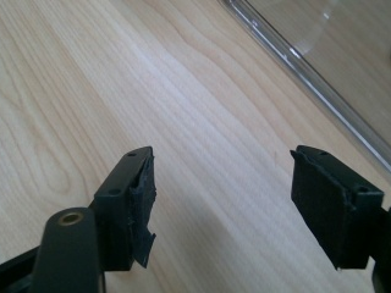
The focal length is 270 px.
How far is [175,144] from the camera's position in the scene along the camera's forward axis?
5.98 inches

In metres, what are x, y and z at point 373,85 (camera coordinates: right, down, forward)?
(0.135, -0.046, 0.198)

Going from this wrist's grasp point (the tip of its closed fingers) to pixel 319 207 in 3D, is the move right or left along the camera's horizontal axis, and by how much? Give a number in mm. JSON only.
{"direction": "right", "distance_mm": 27}

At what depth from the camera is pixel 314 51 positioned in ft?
0.66

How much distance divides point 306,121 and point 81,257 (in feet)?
0.53

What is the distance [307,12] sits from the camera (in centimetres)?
21.6

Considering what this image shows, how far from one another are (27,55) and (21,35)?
0.02m

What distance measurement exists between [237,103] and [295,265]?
0.10 metres

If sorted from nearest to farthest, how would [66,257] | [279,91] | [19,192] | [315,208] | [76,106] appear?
[66,257] < [315,208] < [19,192] < [76,106] < [279,91]

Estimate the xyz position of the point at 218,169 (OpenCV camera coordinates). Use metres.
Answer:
(0.013, 0.013, 0.151)

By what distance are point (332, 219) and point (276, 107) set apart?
0.11m

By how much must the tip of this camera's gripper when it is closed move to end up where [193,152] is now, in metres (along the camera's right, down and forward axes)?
(-0.012, -0.003, 0.040)

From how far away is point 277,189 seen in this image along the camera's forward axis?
153 mm

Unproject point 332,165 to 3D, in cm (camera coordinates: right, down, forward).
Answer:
(4.2, 0.6, 8.1)

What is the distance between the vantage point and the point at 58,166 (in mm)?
136

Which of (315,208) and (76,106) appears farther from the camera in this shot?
(76,106)

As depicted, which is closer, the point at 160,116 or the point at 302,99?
the point at 160,116

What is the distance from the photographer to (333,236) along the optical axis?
7.3cm

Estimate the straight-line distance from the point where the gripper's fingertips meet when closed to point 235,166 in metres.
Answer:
0.04

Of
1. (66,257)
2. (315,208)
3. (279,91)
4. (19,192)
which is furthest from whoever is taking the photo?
(279,91)

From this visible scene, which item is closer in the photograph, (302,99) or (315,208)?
(315,208)

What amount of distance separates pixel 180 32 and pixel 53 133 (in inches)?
4.19

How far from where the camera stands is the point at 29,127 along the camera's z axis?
14.1 centimetres

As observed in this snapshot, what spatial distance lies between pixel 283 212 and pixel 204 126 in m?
0.07

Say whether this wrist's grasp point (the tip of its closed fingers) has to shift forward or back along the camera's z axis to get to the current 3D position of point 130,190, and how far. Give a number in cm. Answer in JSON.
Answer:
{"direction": "back", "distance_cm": 4.0}

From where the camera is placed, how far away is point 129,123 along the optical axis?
152 mm

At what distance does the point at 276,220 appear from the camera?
146mm
